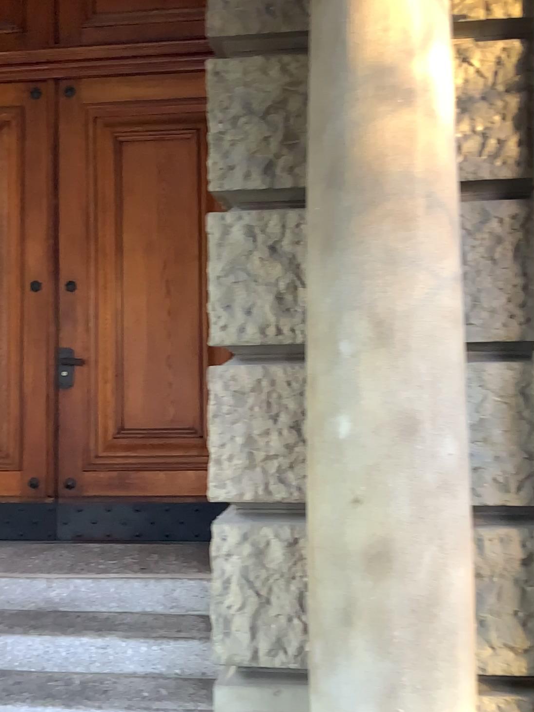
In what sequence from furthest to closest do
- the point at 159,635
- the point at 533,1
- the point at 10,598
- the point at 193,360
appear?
the point at 193,360 > the point at 10,598 > the point at 159,635 > the point at 533,1

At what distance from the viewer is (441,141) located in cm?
190

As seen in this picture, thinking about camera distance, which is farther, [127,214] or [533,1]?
[127,214]

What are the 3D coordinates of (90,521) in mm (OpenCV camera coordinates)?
(-954, 895, 4249)

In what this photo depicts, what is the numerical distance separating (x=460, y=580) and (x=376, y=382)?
52cm

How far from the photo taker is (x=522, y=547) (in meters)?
2.39

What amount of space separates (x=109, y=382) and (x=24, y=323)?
59 cm

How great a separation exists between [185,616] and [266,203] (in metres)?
1.88

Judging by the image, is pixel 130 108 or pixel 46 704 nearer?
pixel 46 704

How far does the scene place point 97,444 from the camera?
4314 mm

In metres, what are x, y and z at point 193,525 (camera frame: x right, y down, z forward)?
(-0.39, 0.90, 4.17)

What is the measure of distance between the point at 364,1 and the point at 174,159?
255 centimetres

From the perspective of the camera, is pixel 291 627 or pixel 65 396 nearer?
pixel 291 627

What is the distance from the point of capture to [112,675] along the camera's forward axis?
3175 millimetres

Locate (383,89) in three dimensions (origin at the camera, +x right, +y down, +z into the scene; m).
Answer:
(0.28, -0.64, 1.85)

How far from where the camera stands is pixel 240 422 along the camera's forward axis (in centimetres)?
252

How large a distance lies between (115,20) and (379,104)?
9.90 ft

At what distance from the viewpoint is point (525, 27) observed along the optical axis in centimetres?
239

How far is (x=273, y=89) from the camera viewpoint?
2.55 meters

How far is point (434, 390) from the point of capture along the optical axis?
6.04ft

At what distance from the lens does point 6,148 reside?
4439mm

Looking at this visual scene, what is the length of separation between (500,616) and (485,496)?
37 cm

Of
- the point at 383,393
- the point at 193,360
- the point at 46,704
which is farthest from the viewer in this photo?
the point at 193,360
